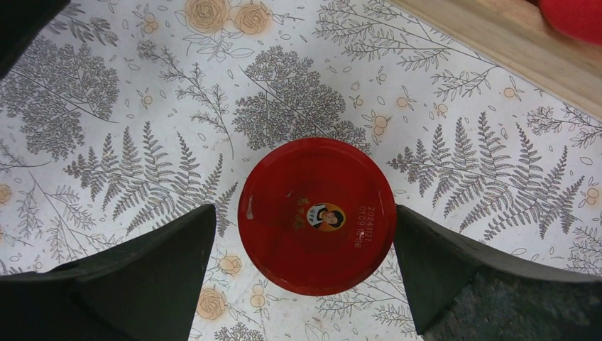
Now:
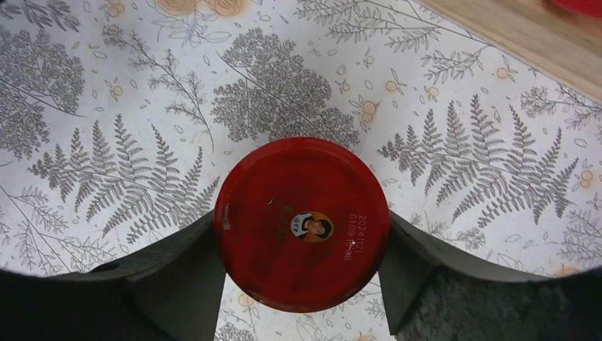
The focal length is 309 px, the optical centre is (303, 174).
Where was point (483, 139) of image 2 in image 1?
[490, 154]
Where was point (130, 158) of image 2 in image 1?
[155, 162]
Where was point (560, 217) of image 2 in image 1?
[566, 232]
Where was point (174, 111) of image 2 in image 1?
[199, 119]
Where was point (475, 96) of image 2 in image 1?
[482, 113]
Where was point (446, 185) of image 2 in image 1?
[453, 198]
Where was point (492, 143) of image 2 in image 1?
[498, 159]
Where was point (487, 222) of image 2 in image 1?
[493, 234]
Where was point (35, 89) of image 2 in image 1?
[75, 96]
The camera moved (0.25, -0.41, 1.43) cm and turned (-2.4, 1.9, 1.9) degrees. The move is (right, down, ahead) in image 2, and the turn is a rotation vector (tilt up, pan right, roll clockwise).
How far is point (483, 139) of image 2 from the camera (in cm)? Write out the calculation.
Match in image 1: (490, 154)
Lens distortion: small
With the camera's turn undone = (490, 154) rotated by (2.4, -1.9, -1.9) degrees = (476, 136)
Shift in x = 476 − 483 = -7 px, too small to triangulate
Estimated depth ≈ 24.2 cm
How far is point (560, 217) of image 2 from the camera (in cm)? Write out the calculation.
Match in image 1: (566, 232)
Lens distortion: small
With the camera's turn undone = (566, 232) rotated by (2.4, -1.9, -1.9) degrees = (549, 209)
Shift in x = 549 − 560 = -11 px
Pixels from centre = 549 − 303 = 246 px
Depth = (focal length × move right − pixels from centre × move ahead) ÷ shift = (309 × 0.25 − 246 × 1.43) ÷ (-11) = (77.25 − 351.78) ÷ (-11) = -274.53 ÷ (-11) = 25.0 cm
